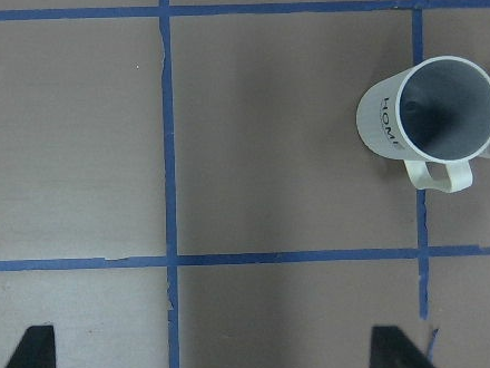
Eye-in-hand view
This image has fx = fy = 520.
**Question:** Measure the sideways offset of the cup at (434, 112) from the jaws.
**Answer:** Right: 23.2 centimetres.

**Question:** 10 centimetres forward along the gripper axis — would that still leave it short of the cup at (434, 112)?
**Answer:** Yes.

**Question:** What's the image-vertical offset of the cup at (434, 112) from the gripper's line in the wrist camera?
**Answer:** Up: 5.9 centimetres.

